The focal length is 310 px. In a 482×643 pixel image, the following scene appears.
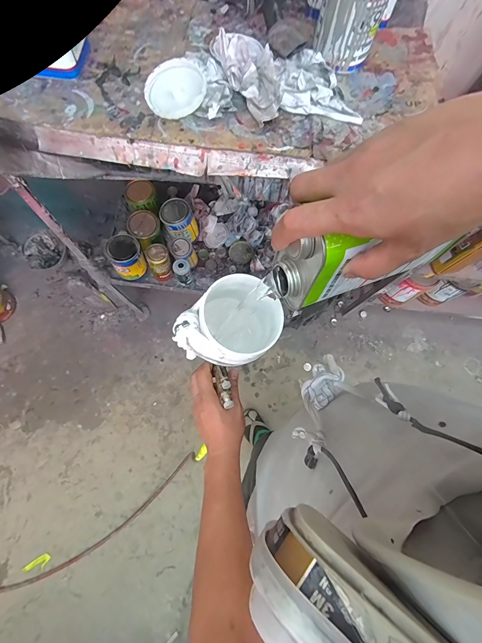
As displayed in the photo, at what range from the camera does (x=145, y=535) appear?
1.200 metres

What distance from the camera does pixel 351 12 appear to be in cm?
47.4

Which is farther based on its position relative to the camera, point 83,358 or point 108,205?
point 108,205

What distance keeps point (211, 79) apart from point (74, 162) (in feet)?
0.912

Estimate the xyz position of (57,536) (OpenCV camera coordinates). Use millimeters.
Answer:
(-729, 853, 1211)

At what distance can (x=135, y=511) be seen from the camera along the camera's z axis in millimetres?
1229

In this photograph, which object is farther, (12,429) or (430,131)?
(12,429)

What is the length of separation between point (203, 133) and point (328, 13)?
0.279 m

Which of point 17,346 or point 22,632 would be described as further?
point 17,346

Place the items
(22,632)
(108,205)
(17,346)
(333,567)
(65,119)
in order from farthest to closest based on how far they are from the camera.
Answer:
(108,205) > (17,346) > (22,632) > (65,119) > (333,567)

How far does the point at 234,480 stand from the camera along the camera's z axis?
431 millimetres

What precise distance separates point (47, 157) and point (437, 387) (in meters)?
1.656

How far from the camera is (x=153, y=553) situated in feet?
3.878

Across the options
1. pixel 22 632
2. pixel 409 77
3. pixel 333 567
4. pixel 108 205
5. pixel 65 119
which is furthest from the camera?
pixel 108 205

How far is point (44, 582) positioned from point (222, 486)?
50.34 inches

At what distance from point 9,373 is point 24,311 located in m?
0.292

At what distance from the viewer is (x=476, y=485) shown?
17.5 cm

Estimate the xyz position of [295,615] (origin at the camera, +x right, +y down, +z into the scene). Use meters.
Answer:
(0.018, 0.099, 0.103)

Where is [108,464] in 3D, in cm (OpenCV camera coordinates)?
(-55.6, 60.0, 128.1)

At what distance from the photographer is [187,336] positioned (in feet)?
1.080

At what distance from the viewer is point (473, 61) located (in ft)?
2.443

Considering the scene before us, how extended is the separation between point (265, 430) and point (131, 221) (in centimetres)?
96.7

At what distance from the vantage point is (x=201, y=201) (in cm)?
110.3
